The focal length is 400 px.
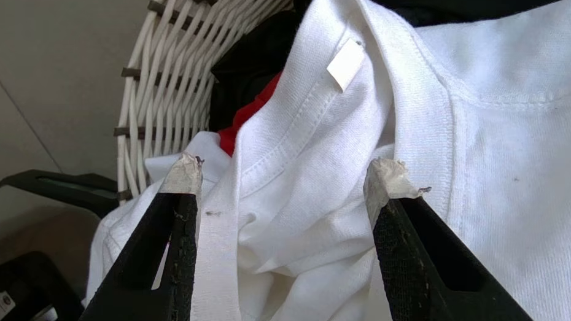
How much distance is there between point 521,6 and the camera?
19.8 centimetres

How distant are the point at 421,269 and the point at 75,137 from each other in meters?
0.71

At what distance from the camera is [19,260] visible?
0.42 m

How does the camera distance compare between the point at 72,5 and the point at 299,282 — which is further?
the point at 72,5

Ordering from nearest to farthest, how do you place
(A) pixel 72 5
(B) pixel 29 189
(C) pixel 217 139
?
1. (C) pixel 217 139
2. (B) pixel 29 189
3. (A) pixel 72 5

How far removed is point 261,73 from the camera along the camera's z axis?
0.26 meters

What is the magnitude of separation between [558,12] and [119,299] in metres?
0.18

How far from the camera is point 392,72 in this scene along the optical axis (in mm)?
153

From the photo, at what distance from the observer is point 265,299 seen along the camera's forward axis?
6.17 inches

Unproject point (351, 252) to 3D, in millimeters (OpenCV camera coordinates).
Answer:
(23, 33, 142)

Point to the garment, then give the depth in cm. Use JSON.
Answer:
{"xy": [532, 146], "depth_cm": 13.3}

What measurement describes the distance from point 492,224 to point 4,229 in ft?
1.58

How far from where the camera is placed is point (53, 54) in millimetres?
656

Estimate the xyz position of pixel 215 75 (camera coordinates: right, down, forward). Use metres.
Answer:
(-0.048, -0.058, 0.276)

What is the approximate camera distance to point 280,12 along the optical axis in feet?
0.89

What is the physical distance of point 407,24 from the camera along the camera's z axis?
169mm

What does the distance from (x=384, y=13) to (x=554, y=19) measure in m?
0.06

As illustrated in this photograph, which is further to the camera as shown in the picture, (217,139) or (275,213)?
(217,139)
